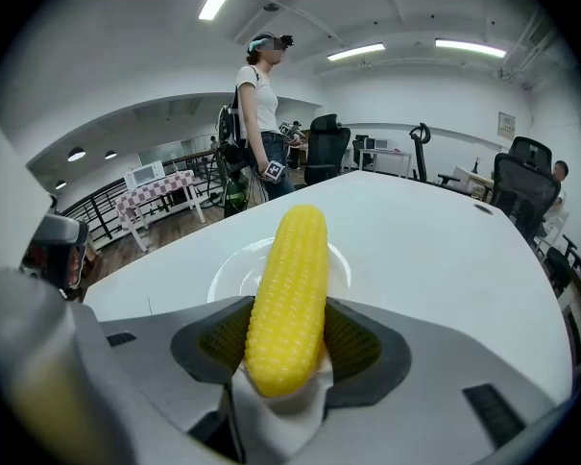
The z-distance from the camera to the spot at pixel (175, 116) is 3623 mm.
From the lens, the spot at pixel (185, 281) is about 164 mm away.
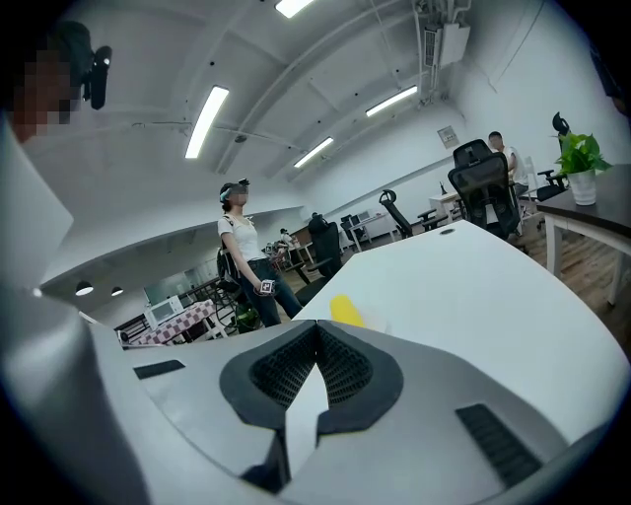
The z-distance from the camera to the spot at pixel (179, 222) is 2544 mm.
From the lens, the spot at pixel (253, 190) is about 4209 mm away.
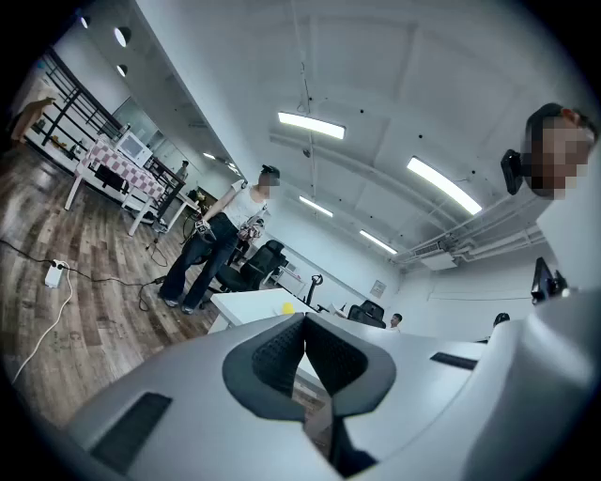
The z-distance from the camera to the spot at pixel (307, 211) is 6010 mm.
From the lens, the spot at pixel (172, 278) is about 1012 mm away.
